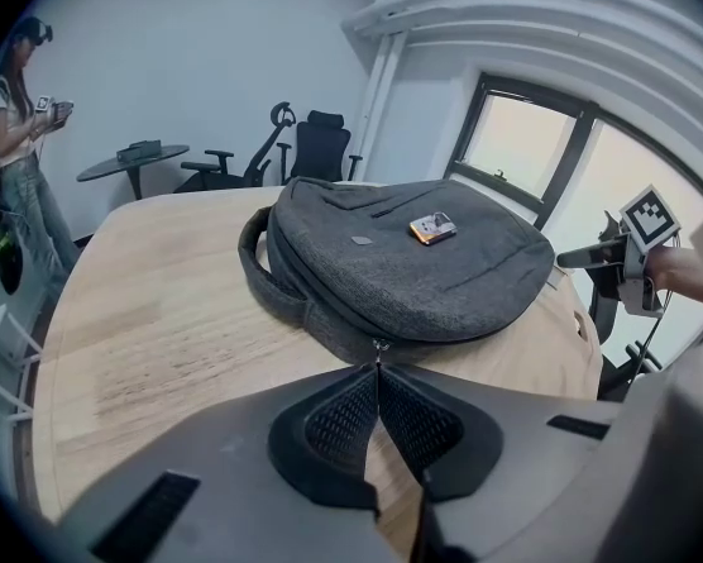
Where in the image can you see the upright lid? Not in view
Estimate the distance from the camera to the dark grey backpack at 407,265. 0.187 m
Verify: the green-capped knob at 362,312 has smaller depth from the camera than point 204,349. No green-capped knob in this image
